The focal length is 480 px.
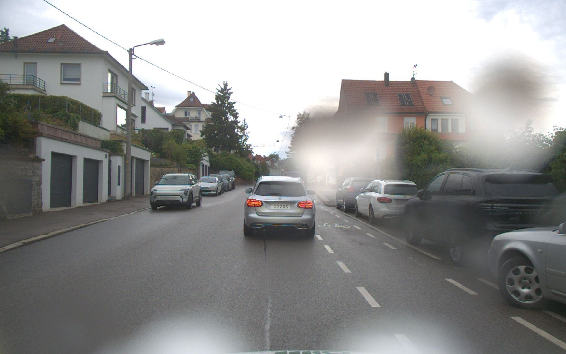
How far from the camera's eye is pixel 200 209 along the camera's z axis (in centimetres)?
2113

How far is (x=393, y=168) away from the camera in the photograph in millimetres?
26833

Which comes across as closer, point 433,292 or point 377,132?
point 433,292

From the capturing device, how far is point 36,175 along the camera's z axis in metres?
16.7

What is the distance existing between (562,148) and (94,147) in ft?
61.7

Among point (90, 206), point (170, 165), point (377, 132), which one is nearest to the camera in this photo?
point (90, 206)

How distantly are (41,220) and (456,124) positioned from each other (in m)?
50.0

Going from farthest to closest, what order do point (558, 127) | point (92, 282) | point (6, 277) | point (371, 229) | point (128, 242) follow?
point (371, 229) > point (558, 127) > point (128, 242) > point (6, 277) > point (92, 282)

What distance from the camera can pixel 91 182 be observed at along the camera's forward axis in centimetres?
2259

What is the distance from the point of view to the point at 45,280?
7.28 meters

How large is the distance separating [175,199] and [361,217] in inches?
335

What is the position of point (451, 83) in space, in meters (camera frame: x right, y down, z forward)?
(20.61, -10.83, 59.78)

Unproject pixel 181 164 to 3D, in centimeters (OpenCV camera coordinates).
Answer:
(-1011, -88, 4538)

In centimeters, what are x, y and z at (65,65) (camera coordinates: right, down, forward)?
(-1887, -876, 4039)

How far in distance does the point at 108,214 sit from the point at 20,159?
3.99 metres

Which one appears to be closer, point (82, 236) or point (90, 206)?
point (82, 236)

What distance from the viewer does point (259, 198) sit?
35.4 ft

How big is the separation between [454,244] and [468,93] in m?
54.0

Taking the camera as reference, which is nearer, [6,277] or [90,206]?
[6,277]

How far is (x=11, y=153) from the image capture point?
1517cm

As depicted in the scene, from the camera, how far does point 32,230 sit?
41.2 ft

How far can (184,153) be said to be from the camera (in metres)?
45.6

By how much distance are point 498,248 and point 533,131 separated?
38.2 ft
